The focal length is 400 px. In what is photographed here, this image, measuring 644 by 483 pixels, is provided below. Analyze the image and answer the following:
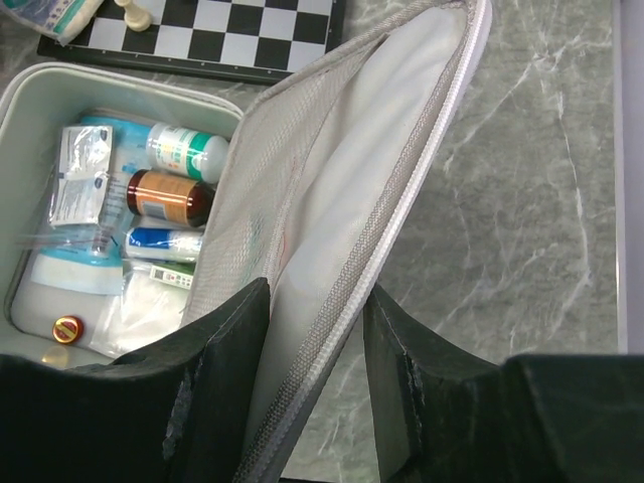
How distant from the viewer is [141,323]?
0.361 m

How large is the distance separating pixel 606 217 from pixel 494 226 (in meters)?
0.121

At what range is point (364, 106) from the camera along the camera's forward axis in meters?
0.182

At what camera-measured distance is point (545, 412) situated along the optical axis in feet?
0.100

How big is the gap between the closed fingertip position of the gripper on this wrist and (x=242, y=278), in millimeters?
85

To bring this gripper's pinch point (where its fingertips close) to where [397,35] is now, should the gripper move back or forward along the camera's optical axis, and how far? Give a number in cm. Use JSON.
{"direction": "forward", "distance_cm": 3.6}

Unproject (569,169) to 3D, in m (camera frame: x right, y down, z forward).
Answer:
(0.256, -0.075, 0.419)

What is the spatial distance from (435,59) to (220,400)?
13.8cm

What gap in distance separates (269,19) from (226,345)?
42.2cm

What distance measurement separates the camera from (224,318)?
0.334 ft

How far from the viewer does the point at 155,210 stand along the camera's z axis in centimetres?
36.3

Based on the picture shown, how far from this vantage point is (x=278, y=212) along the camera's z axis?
209 mm

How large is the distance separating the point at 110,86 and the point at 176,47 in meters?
0.097

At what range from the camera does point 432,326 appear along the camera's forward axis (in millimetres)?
392

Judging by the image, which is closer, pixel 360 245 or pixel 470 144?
pixel 360 245

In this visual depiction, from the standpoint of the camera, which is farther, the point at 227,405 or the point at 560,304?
the point at 560,304

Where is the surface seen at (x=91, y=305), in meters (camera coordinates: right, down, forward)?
(-0.233, 0.064, 0.382)

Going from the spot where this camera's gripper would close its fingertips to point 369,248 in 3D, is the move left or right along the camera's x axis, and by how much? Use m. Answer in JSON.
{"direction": "right", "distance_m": 0.018}

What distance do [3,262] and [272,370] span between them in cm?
37.1

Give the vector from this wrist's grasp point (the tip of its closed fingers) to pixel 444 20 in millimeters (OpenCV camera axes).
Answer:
(51, -106, 8)

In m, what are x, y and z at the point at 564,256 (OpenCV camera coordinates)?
(0.242, 0.017, 0.404)

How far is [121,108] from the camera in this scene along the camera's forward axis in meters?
0.393

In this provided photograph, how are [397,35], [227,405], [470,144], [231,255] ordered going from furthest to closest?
1. [470,144]
2. [231,255]
3. [397,35]
4. [227,405]

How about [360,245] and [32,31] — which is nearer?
[360,245]

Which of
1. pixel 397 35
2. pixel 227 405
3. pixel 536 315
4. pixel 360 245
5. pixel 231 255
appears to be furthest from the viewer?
pixel 536 315

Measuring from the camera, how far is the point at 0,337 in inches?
14.36

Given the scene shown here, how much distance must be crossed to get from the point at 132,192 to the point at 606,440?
0.390m
